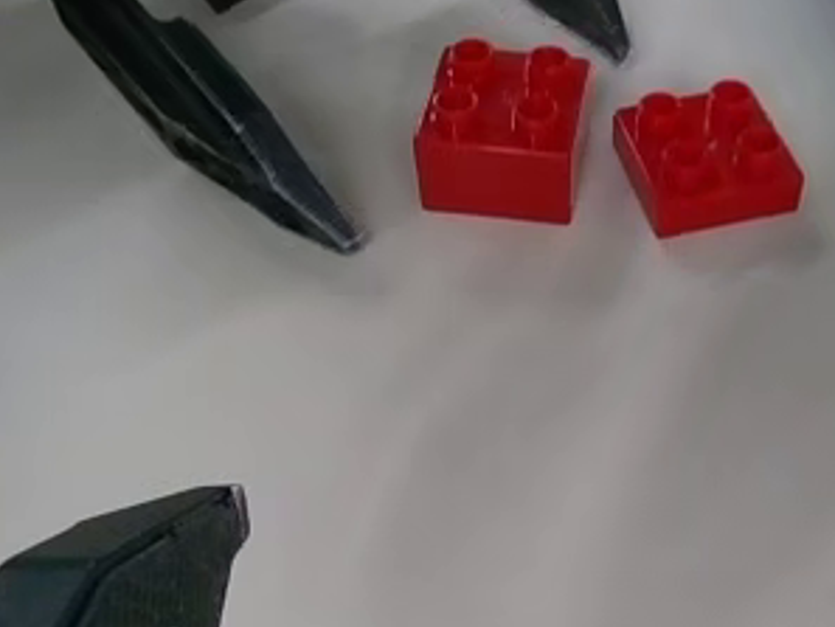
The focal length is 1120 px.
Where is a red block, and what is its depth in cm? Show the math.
Pixel: (707, 161)
Edge pixels: (627, 172), (782, 141)
Size in the image = √((782 - 627)² + (172 - 141)²) = 158 px
Actual size ≈ 3.3 cm
Distance from the camera = focal length · actual size / size in the image = 1120 · 3.3 / 158 = 23.4 cm
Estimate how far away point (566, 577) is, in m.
0.193
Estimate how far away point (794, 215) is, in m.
0.238
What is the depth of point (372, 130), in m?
0.246
